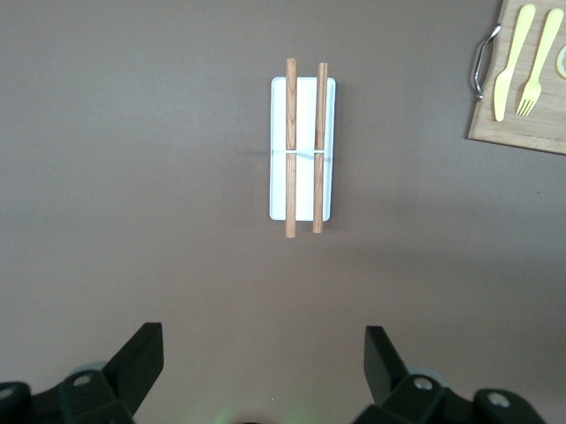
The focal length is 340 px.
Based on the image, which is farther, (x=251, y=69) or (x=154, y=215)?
(x=154, y=215)

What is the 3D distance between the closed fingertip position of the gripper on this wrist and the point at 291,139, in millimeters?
348

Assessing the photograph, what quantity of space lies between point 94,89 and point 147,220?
24.1cm

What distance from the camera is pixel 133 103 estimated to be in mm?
586

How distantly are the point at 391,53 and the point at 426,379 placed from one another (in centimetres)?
56.5

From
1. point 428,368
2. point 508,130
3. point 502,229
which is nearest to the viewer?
point 508,130

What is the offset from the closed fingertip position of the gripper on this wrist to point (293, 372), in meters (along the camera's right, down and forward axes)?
(0.025, 0.245, 0.504)

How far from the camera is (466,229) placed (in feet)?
1.989

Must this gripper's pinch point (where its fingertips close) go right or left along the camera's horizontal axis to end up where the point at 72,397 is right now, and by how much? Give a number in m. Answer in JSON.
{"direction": "left", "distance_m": 0.053}

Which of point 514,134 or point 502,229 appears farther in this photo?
point 502,229

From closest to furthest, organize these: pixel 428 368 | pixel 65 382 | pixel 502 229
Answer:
1. pixel 65 382
2. pixel 502 229
3. pixel 428 368

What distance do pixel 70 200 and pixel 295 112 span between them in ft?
1.478

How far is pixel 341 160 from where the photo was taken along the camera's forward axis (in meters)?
0.592

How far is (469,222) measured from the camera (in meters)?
0.604

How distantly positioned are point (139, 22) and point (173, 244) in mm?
380

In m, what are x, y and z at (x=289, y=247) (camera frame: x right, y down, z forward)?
(0.007, 0.058, 0.624)

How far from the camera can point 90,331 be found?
0.667m

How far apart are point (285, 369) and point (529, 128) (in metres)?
0.610

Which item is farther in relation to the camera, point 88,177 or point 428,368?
point 428,368

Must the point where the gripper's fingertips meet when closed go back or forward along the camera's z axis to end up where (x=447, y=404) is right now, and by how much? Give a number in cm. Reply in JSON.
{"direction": "back", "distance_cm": 6.4}

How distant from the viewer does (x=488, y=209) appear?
59.9cm

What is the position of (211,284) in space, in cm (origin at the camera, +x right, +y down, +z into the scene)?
(-13.9, 12.9, 64.2)

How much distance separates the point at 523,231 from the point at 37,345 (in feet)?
3.111

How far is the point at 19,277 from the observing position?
2.136 ft

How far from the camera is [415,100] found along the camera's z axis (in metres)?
0.570

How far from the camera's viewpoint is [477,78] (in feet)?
1.812

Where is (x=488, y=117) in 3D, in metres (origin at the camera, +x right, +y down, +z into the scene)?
(0.332, -0.162, 0.557)
